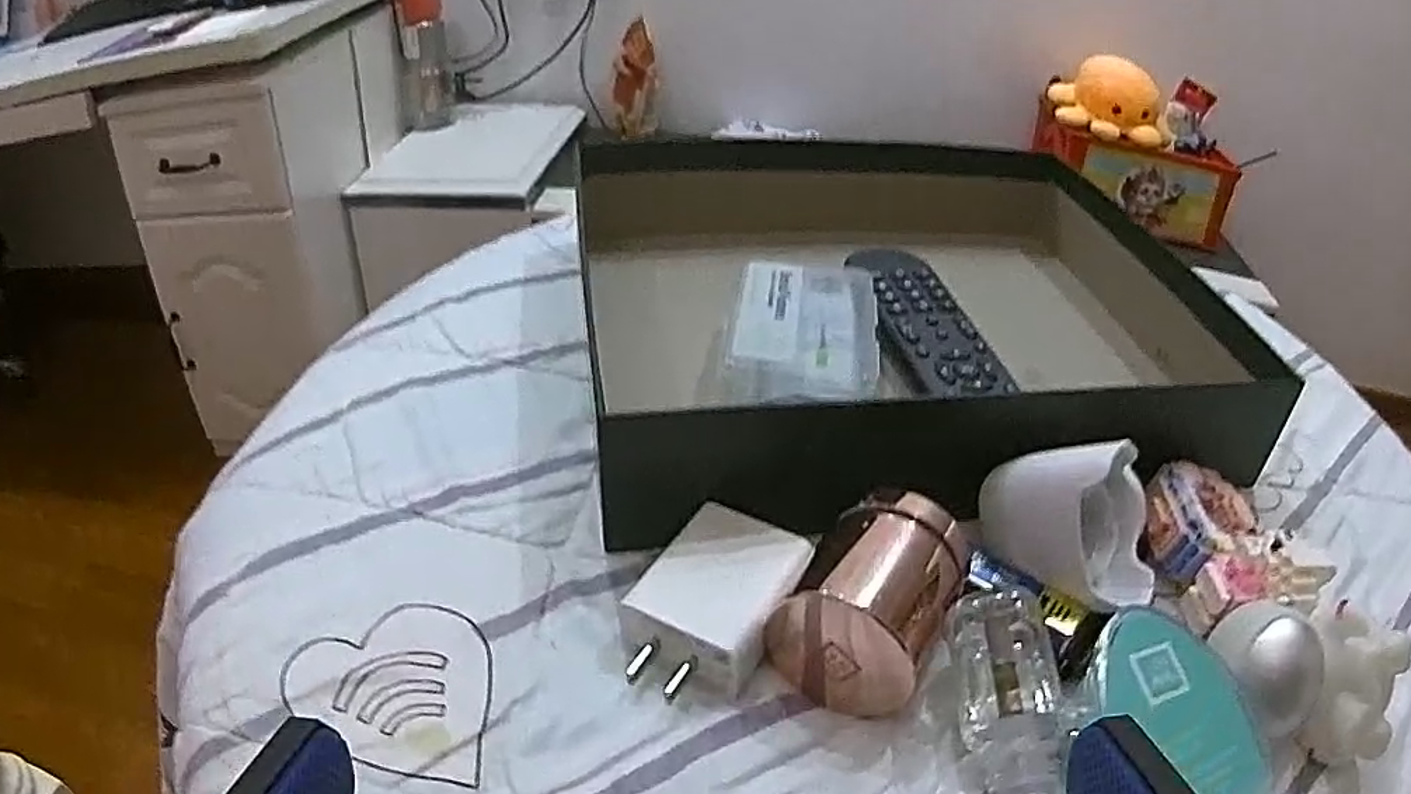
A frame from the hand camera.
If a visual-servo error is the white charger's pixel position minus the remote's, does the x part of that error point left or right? left
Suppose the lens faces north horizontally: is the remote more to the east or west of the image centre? east
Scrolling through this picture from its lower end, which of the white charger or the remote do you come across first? the white charger
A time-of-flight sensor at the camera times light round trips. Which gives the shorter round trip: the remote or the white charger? the white charger
